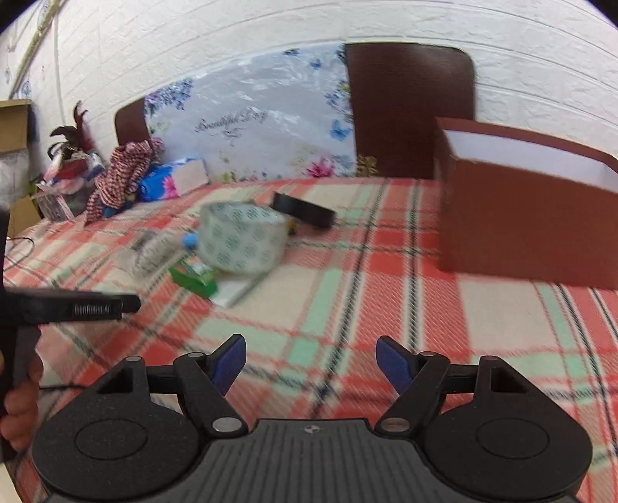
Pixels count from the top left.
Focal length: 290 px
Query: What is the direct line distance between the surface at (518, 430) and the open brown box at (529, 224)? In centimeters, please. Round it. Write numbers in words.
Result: Nineteen centimetres.
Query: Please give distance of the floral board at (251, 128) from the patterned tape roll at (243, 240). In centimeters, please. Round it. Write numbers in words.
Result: Thirty-five centimetres.
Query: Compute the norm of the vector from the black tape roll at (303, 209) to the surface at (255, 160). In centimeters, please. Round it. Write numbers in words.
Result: Twenty-nine centimetres.
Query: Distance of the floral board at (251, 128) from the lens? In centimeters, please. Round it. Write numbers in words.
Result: Forty-eight centimetres.
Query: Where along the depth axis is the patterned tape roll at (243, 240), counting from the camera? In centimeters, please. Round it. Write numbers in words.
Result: Twenty-three centimetres.
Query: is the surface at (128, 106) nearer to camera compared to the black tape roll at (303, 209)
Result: No.
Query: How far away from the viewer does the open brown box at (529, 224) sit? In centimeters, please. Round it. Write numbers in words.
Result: Eighteen centimetres.
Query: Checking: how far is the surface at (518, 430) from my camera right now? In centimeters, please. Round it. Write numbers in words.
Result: Four centimetres.
